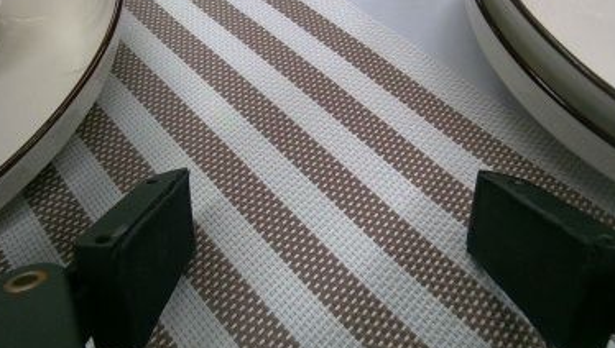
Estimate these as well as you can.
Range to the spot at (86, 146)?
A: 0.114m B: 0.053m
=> A: 0.114m
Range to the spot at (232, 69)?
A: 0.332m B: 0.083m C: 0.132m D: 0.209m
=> C: 0.132m
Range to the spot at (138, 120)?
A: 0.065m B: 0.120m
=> B: 0.120m
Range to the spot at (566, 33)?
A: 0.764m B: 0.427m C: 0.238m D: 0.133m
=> D: 0.133m
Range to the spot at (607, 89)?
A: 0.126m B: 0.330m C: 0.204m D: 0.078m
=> D: 0.078m
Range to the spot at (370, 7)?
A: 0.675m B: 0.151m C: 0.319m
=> B: 0.151m
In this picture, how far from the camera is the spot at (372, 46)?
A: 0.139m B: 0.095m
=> A: 0.139m
